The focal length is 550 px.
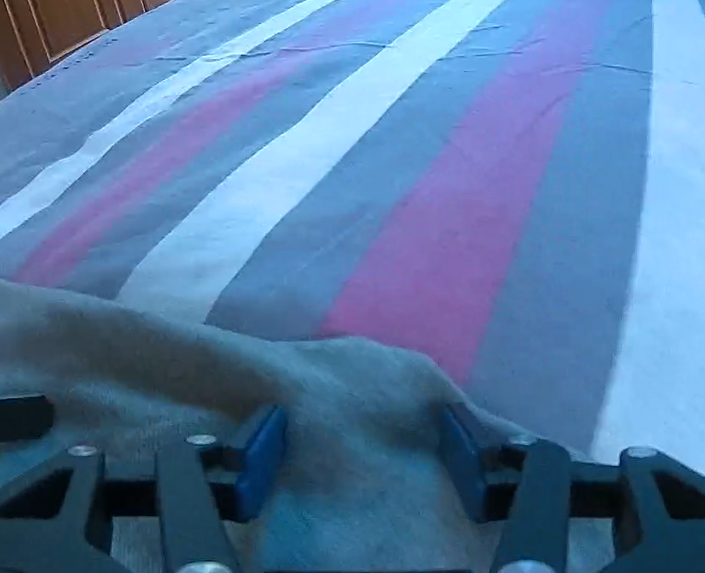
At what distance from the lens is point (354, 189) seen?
263 mm

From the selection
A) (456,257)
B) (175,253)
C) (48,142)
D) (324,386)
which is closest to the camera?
(324,386)

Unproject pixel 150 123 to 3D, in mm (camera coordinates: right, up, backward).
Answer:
(-155, 124, -386)

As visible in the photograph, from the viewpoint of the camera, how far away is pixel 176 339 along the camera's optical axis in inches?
6.00

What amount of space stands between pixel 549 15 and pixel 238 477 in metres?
0.482

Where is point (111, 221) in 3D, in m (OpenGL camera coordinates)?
(-0.134, 0.036, -0.282)

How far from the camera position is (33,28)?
5.144 feet

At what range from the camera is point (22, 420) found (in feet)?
0.477

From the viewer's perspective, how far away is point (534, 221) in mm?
222

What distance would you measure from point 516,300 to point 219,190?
6.71 inches

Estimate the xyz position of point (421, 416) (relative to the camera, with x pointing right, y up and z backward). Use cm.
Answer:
(1.7, -3.3, -13.5)

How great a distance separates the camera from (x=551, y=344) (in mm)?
174

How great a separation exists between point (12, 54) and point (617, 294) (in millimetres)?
2051

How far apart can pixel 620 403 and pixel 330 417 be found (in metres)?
0.090

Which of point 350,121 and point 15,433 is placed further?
point 350,121

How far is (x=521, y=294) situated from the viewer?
0.193 m

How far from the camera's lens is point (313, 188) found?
0.883 feet

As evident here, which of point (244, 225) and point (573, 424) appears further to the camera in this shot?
point (244, 225)

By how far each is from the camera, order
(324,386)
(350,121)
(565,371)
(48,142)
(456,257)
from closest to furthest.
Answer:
(324,386), (565,371), (456,257), (350,121), (48,142)

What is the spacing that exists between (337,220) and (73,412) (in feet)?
0.463

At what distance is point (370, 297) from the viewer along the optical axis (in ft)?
0.674

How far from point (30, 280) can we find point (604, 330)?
26.8 cm

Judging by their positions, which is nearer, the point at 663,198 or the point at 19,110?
the point at 663,198
